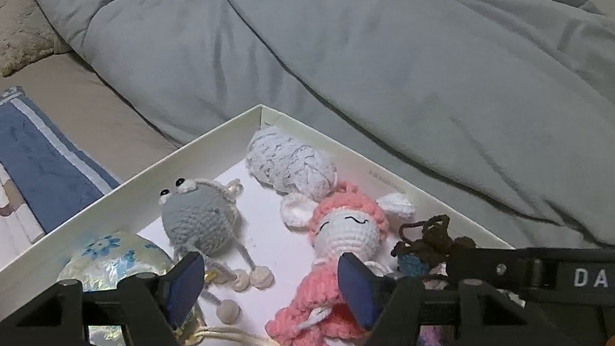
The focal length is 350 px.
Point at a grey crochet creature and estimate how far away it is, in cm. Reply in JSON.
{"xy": [200, 213], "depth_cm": 22.9}
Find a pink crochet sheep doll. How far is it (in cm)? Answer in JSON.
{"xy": [350, 221], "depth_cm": 22.7}
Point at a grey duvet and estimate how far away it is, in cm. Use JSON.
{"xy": [471, 74], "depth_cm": 25.5}
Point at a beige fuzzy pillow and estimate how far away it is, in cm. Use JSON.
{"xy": [18, 35], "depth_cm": 46.8}
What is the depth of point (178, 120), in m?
0.362
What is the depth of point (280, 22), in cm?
33.0
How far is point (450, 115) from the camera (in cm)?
24.8
